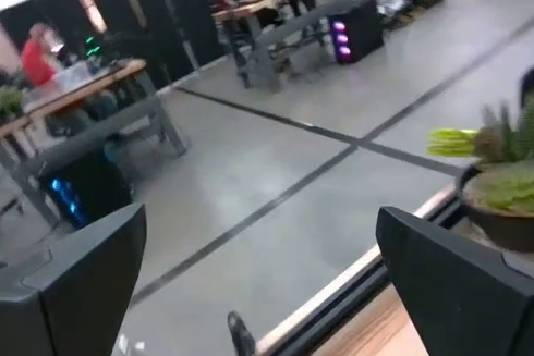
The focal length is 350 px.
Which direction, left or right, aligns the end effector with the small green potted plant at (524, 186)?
Pretty sure it's right.

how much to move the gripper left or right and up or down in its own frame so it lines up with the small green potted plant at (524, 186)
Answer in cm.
Go 23.5 centimetres right and 6.5 centimetres down.

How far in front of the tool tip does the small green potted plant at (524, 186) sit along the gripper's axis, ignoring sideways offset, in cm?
17.8 centimetres forward.

